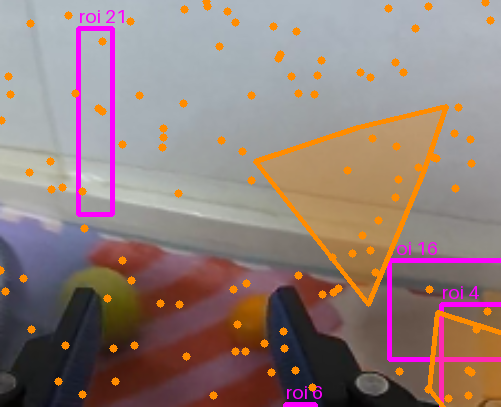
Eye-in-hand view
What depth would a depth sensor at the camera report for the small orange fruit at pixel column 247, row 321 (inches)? 9.8in
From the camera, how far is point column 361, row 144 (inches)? 9.9in
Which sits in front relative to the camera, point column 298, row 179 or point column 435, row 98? point column 435, row 98
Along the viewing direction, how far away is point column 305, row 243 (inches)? 11.3in
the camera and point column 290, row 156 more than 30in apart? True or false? false
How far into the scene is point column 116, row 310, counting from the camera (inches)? 9.4in
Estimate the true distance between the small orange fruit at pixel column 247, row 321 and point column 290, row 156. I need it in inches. 3.9in
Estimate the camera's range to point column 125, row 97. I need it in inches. 10.3in
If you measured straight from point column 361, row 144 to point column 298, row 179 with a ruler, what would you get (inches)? 1.8in
